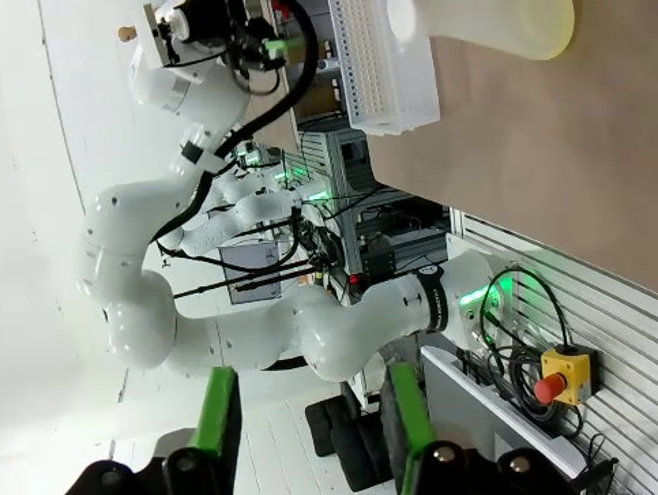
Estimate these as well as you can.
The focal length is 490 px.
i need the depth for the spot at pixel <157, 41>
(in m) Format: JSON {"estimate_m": 0.49}
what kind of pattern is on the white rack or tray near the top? a grid of small holes
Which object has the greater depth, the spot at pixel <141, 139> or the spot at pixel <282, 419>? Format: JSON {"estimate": "spot at pixel <141, 139>"}
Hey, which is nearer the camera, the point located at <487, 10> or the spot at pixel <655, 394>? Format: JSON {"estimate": "point located at <487, 10>"}
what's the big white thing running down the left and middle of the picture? a robot arm
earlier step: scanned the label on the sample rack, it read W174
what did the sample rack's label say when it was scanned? W174
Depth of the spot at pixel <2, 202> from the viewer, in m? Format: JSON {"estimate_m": 3.80}
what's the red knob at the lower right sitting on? a yellow box
